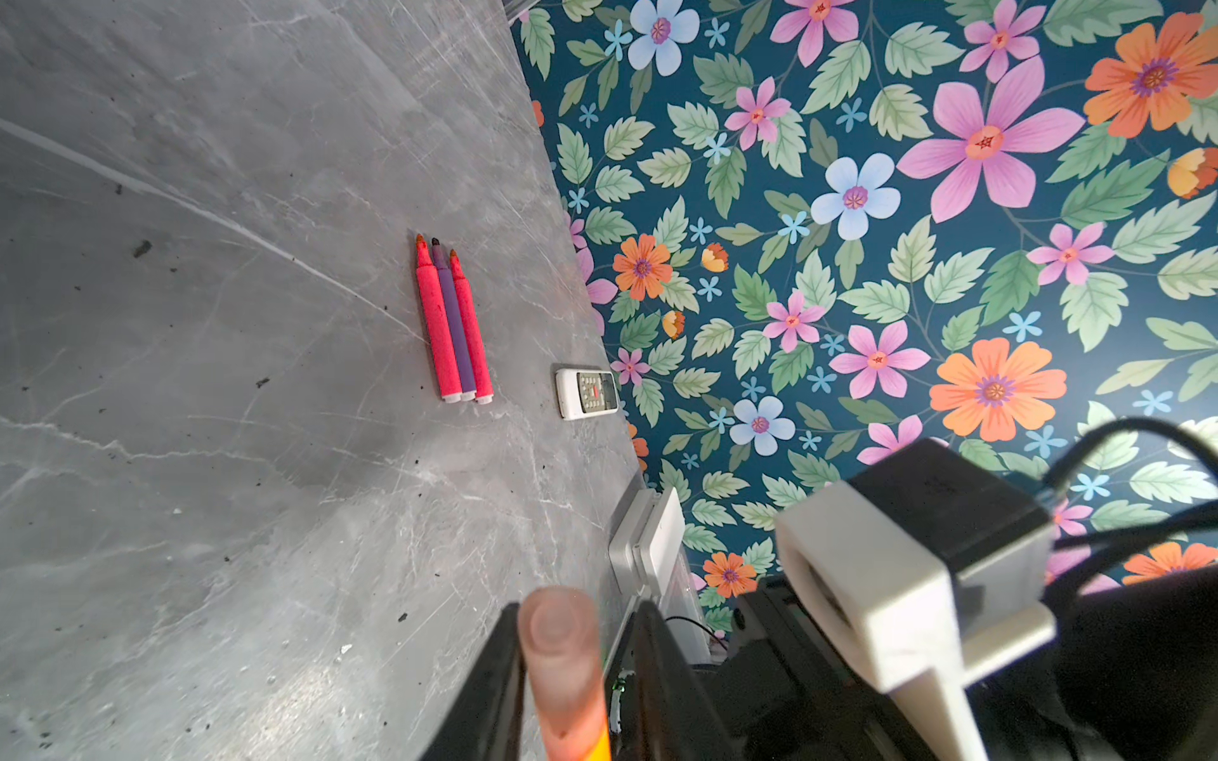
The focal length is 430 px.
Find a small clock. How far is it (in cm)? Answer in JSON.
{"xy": [590, 397], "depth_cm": 51.7}
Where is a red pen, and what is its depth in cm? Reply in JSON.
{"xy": [429, 281], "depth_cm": 32.4}
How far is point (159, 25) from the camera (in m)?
0.211
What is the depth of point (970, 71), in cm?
43.3
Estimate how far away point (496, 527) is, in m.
0.356
